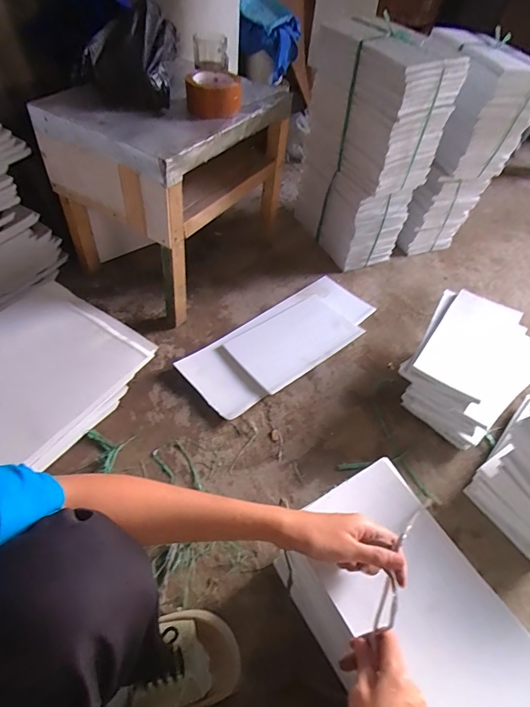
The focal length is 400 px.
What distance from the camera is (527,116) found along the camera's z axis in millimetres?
910

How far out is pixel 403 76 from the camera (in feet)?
2.42

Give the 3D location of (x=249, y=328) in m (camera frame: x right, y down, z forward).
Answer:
(-0.036, -0.057, 0.909)

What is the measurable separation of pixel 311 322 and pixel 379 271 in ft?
1.11

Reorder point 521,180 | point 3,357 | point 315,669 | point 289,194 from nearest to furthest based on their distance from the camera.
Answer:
point 315,669
point 3,357
point 289,194
point 521,180

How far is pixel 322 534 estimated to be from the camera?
37.2 cm

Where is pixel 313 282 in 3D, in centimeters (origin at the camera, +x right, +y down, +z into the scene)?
(12.7, -18.6, 104.3)

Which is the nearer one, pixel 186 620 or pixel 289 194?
pixel 186 620

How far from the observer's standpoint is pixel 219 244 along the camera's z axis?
1.10m

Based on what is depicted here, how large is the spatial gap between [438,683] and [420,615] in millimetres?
53

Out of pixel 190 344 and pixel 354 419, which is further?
pixel 190 344

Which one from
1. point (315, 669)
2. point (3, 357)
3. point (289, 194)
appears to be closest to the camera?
point (315, 669)

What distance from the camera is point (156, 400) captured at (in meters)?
0.79

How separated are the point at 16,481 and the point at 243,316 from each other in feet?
2.24

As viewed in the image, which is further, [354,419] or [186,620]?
[354,419]

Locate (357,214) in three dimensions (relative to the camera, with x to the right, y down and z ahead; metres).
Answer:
(0.220, -0.332, 0.957)

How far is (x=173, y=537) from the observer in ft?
1.20

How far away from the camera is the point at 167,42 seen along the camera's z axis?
2.625 feet

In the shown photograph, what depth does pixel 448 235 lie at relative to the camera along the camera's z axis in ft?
3.88

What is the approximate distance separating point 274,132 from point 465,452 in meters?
0.79

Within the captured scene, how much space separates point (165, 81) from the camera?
2.431 ft

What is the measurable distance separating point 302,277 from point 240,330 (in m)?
0.27

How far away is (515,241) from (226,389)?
108.1 centimetres
